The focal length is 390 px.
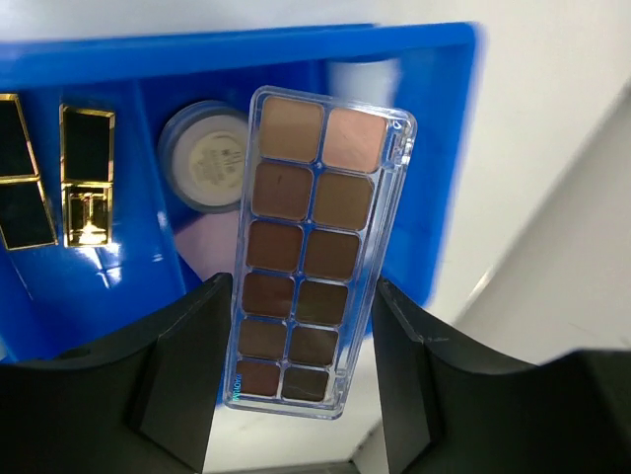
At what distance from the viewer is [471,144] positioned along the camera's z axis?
0.369 m

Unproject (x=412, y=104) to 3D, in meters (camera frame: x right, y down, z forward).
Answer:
(0.061, -0.086, 0.244)

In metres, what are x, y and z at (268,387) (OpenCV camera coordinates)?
(-0.020, 0.062, 0.164)

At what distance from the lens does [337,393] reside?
0.165 meters

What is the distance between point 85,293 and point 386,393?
0.677ft

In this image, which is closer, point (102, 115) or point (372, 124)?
point (372, 124)

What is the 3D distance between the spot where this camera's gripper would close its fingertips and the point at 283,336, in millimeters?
23

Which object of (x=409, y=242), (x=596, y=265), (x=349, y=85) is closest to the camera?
(x=349, y=85)

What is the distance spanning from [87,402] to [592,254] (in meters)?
0.597

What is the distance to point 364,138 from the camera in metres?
0.123

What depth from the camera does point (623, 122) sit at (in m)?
0.522

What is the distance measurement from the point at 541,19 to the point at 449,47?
20.1cm

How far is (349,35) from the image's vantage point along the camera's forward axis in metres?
0.164

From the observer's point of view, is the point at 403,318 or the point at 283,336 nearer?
the point at 403,318

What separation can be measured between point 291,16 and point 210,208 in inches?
4.87

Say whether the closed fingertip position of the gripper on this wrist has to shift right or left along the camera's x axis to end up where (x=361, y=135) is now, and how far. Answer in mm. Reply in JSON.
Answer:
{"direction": "right", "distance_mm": 21}

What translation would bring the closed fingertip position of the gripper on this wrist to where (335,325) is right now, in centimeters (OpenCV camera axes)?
(1.4, 1.7, 0.4)

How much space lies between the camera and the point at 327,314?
15.1cm

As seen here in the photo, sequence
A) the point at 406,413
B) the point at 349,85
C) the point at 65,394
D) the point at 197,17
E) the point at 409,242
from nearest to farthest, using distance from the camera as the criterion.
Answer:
the point at 65,394, the point at 406,413, the point at 197,17, the point at 349,85, the point at 409,242

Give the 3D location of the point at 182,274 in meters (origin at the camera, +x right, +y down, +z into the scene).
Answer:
(-0.088, 0.022, 0.258)

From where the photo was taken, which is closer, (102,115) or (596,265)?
(102,115)

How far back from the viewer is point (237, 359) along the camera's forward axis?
15.8 centimetres

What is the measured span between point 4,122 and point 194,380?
5.86 inches

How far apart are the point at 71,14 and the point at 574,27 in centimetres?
41.6

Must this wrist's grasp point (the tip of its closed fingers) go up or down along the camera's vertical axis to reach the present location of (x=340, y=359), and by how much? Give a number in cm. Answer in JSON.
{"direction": "down", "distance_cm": 3.2}

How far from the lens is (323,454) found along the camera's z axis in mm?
519

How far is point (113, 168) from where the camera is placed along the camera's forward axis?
195 millimetres
